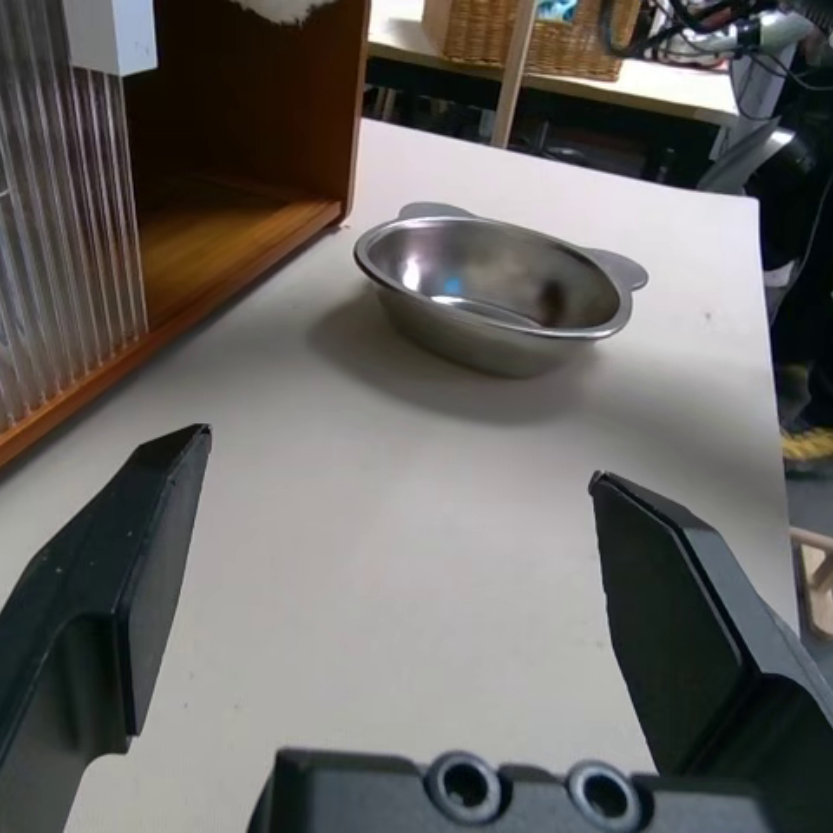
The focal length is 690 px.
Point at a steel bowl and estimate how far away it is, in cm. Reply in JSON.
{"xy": [505, 299], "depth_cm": 41.4}
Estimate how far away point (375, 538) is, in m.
0.261
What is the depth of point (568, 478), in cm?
29.9
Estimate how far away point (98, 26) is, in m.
0.209
